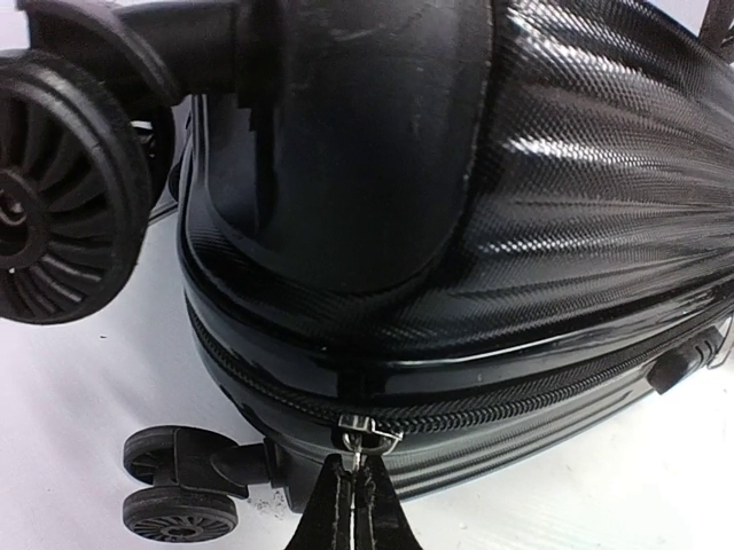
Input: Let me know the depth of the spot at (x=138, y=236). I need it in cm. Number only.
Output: 6.0
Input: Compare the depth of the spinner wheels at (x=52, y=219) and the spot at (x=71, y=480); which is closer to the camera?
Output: spinner wheels at (x=52, y=219)
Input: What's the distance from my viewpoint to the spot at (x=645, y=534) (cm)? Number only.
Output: 15.1
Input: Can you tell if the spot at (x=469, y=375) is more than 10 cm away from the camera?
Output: no
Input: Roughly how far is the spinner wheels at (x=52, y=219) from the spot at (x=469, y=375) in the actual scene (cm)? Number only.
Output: 8.9
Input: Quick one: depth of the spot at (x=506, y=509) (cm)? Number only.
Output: 17.4
